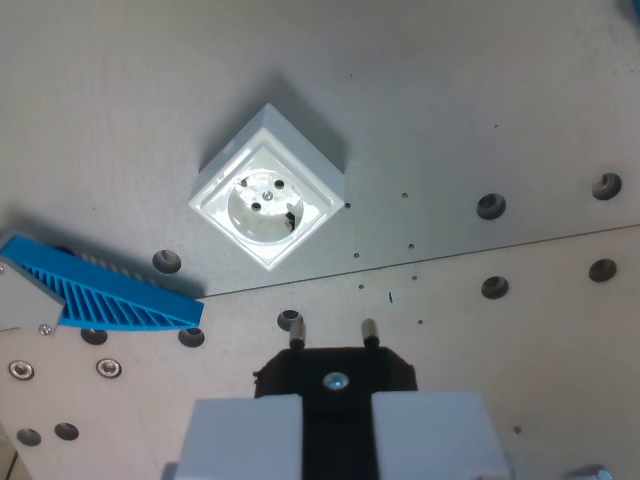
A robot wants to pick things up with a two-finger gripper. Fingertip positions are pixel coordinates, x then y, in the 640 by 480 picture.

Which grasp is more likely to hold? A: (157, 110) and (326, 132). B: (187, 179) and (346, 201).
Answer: B

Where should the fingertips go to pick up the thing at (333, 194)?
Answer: [[209, 133], [324, 227]]

